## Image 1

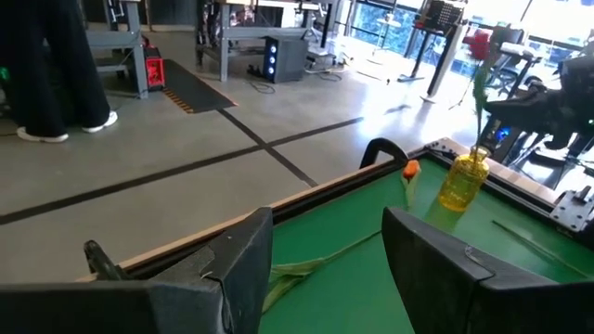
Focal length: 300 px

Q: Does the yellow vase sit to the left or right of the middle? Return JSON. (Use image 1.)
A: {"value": "right"}
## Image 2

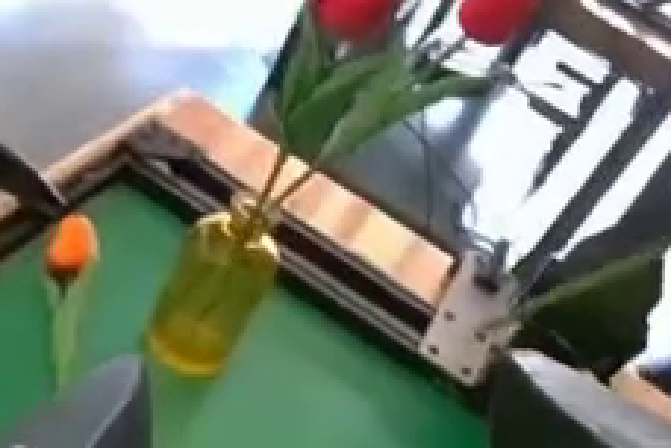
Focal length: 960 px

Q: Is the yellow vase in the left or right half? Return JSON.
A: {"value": "left"}
